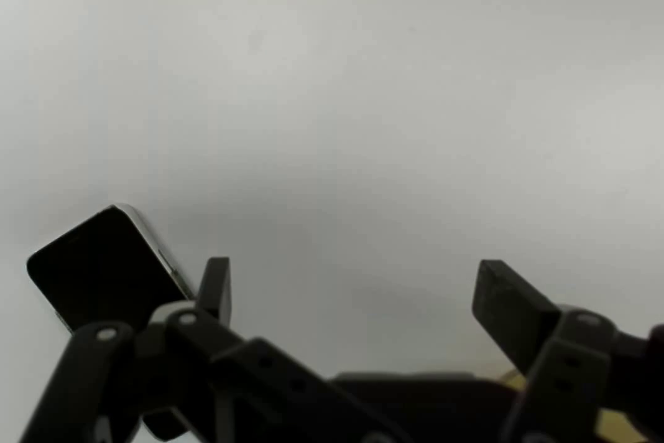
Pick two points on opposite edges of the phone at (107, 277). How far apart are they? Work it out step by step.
Physical span ≈ 7.6 cm
Endpoints: (55, 311), (158, 246)
Apparent span = sqrt((158 - 55)^2 + (311 - 246)^2) = 122 px
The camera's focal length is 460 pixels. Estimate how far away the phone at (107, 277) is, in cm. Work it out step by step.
Depth = focal length * physical span / apparent span = 460 * 7.6 / 122 = 28.7 cm
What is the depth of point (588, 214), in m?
0.283
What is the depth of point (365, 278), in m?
0.289
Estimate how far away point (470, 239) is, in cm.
28.5
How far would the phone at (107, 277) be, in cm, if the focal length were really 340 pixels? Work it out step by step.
Depth = focal length * physical span / apparent span = 340 * 7.6 / 122 = 21.2 cm
